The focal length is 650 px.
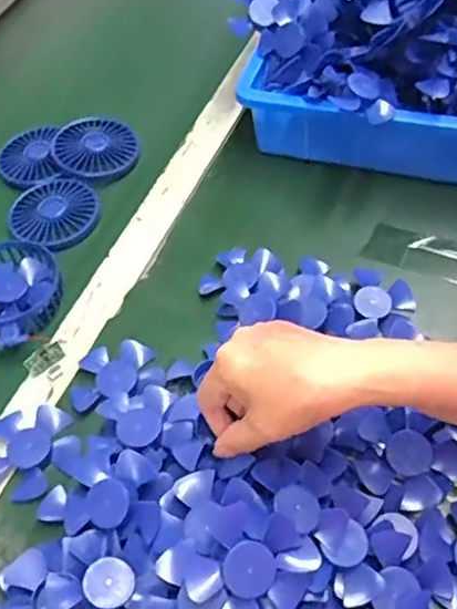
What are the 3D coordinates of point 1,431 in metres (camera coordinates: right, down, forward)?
(-0.169, 0.094, 0.484)

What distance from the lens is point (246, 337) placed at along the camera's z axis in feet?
1.32

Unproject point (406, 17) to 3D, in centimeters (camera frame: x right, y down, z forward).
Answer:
(14.9, -24.0, 55.3)

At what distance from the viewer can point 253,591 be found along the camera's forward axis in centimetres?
37.0

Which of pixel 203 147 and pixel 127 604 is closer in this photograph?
pixel 127 604

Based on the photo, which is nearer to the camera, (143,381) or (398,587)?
(398,587)

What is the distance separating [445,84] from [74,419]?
1.324 feet

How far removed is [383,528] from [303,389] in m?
0.12

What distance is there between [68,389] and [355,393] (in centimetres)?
24.2

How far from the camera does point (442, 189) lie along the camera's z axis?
613mm

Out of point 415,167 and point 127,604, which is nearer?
point 127,604

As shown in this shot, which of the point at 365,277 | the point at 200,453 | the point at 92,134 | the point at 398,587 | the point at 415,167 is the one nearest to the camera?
the point at 398,587

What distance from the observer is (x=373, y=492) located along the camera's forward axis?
1.463 ft

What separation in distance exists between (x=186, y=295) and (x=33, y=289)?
5.23 inches

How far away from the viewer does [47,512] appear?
1.468ft

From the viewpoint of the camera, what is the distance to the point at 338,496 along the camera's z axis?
42.7 centimetres

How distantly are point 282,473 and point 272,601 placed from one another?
79 millimetres

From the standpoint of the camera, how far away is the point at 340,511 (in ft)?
1.36

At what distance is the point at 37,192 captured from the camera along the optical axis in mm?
648

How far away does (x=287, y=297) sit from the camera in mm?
533

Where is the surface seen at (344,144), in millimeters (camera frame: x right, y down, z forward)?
(110, -151, 619)

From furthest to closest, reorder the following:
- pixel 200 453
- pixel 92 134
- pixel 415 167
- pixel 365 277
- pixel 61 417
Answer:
1. pixel 92 134
2. pixel 415 167
3. pixel 365 277
4. pixel 61 417
5. pixel 200 453

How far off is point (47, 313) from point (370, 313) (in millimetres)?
274
